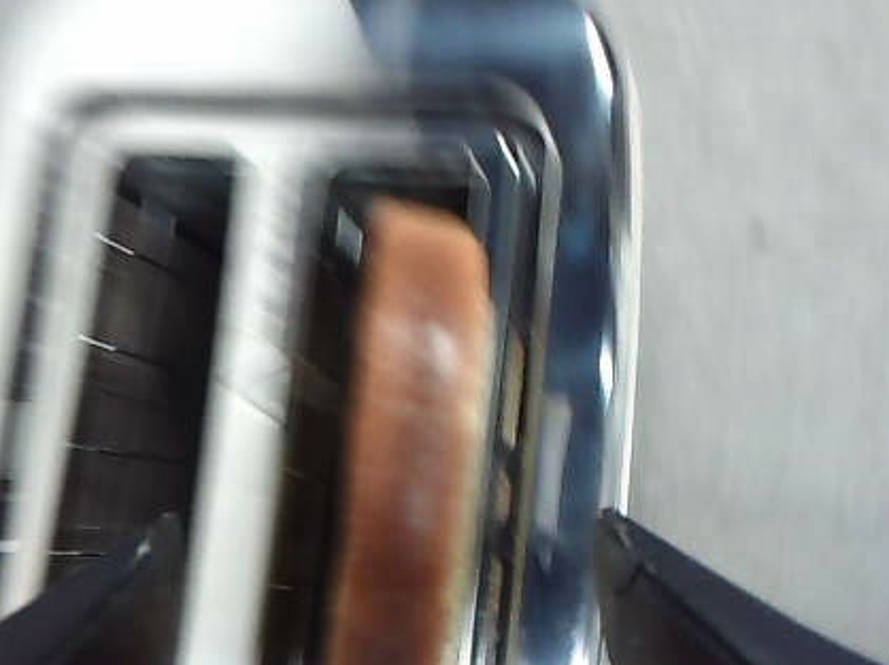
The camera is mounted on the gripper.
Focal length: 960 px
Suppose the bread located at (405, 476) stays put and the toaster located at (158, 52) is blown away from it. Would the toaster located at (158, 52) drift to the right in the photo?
no

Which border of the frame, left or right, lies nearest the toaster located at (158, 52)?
left

